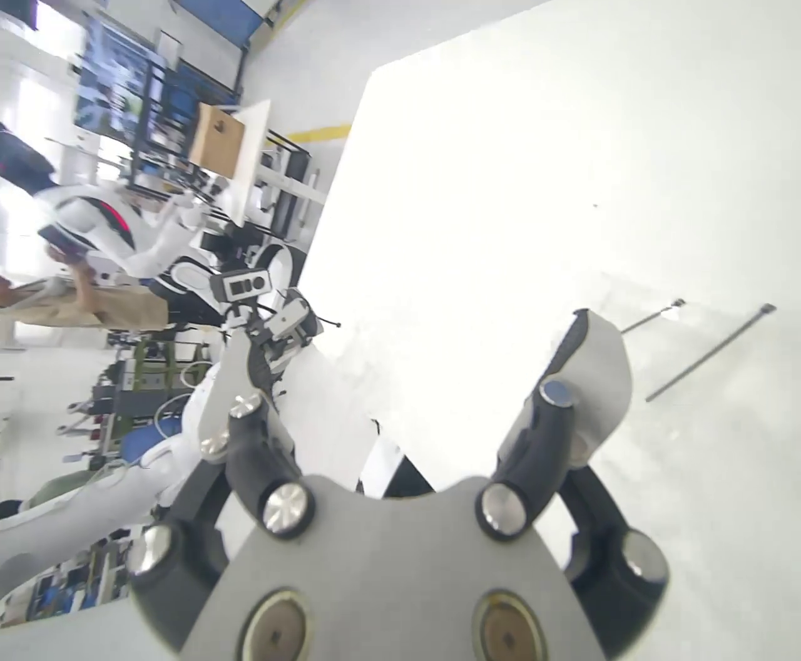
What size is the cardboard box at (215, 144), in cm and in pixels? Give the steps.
Actual span ≈ 28.8 cm
Opposite edges: (209, 170), (223, 111)
Span in the image = √((223 − 209)² + (170 − 111)²) = 61 px
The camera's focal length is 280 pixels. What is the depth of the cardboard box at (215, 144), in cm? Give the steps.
Distance from the camera = focal length × actual span / span in the image = 280 × 28.8 / 61 = 132.2 cm
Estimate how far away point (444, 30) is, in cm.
132.4
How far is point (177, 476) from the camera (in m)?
0.507
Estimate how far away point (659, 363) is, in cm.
22.6
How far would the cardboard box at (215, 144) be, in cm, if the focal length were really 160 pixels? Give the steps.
Distance from the camera = focal length × actual span / span in the image = 160 × 28.8 / 61 = 75.5 cm
